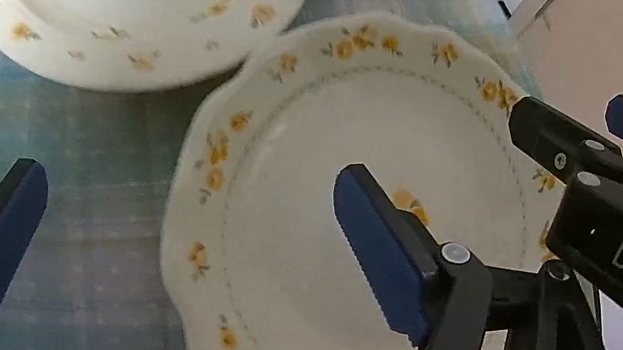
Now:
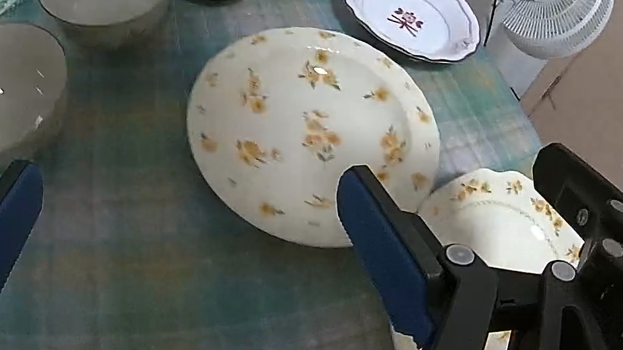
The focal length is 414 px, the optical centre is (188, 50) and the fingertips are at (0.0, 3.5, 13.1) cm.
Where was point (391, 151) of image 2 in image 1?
out of view
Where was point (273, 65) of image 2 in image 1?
out of view
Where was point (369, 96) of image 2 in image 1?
out of view
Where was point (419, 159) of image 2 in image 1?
out of view
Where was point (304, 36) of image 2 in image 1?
out of view
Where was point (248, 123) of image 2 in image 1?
out of view
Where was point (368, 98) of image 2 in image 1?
out of view
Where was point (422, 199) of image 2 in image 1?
[264, 41]
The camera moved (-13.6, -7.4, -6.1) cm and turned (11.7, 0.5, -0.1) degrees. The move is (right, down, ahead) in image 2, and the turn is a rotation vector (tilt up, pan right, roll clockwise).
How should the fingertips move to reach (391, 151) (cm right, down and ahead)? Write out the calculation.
In image 1: out of view, so can't triangulate
Depth by eye ~ 30.2 cm
Right of the camera ~ 16.6 cm
Down from the camera ~ 8.2 cm
From the fingertips = (right, down, depth) - fingertips = (16.6, 8.2, 30.2) - (0.0, 3.5, 13.1) = (16.6, 4.7, 17.1) cm
Between the fingers? no
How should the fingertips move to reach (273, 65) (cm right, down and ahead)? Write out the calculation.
In image 1: out of view, so can't triangulate
Depth by eye ~ 36.1 cm
Right of the camera ~ 7.6 cm
Down from the camera ~ 1.3 cm
From the fingertips = (right, down, depth) - fingertips = (7.6, 1.3, 36.1) - (0.0, 3.5, 13.1) = (7.6, -2.2, 23.0) cm
Between the fingers? no
